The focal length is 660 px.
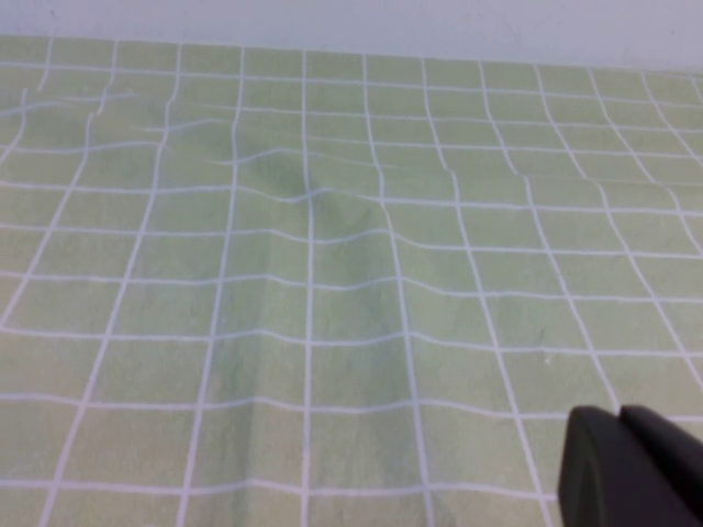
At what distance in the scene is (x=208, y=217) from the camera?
1.252 ft

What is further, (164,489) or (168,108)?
(168,108)

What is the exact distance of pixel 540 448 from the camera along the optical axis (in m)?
0.285

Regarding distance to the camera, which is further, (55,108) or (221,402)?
(55,108)

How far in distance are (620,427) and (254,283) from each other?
0.841 ft

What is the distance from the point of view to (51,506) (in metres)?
0.245

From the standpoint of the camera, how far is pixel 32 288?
32.8cm

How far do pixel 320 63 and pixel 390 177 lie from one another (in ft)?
0.523

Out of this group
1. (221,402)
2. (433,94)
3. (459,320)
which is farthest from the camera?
(433,94)

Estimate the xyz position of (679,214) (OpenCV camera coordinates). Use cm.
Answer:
(20.8, -4.0, 42.5)

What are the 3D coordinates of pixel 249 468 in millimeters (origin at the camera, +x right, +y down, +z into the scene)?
(-39, 75, 263)

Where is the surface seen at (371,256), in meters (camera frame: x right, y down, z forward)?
(0.012, -0.012, 0.364)

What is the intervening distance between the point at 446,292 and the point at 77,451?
7.49 inches

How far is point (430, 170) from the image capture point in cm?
44.0

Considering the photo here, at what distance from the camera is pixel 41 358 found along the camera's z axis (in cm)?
29.6

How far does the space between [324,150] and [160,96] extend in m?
0.132

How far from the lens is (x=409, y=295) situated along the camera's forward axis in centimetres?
34.3

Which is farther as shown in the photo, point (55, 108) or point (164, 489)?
point (55, 108)

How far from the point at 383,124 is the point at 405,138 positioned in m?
0.023

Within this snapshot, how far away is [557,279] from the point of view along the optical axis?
36.9 centimetres

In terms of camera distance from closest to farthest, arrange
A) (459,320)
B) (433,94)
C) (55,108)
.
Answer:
(459,320)
(55,108)
(433,94)

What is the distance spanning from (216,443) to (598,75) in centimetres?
46.3

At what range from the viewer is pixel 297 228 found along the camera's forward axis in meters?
0.381
